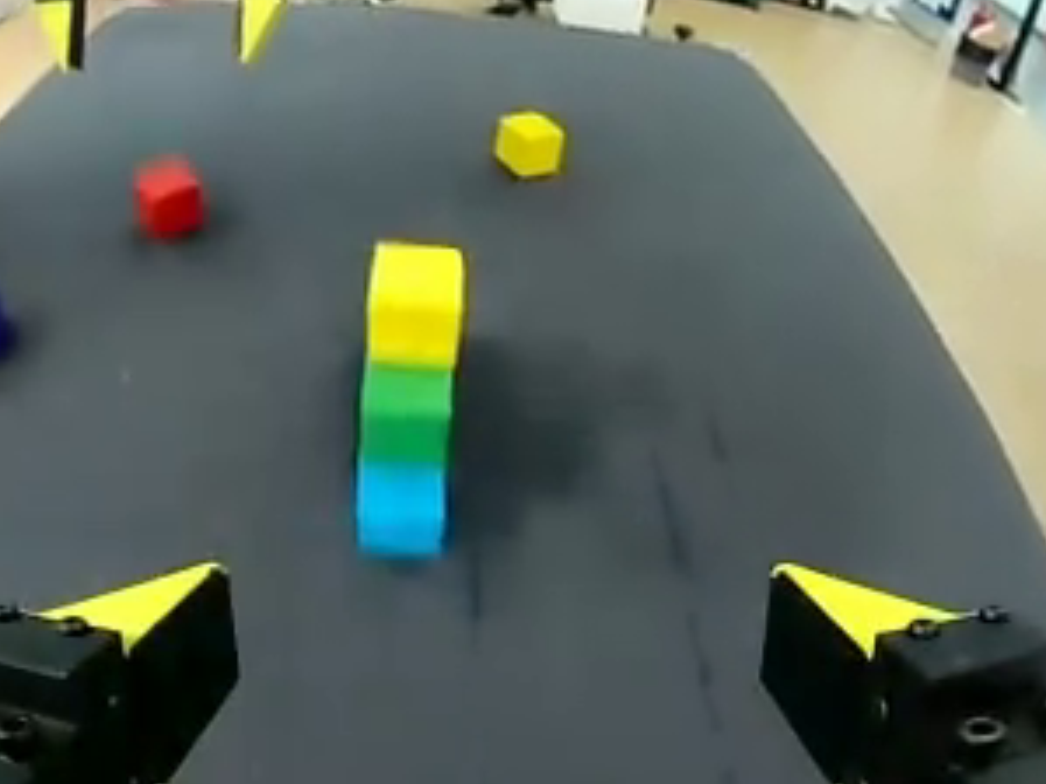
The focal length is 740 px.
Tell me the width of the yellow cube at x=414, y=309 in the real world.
It's about 3.2 cm across.
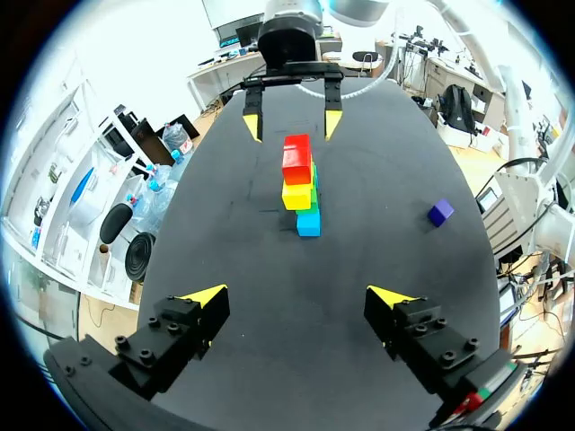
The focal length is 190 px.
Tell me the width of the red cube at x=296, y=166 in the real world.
It's about 3.1 cm across.
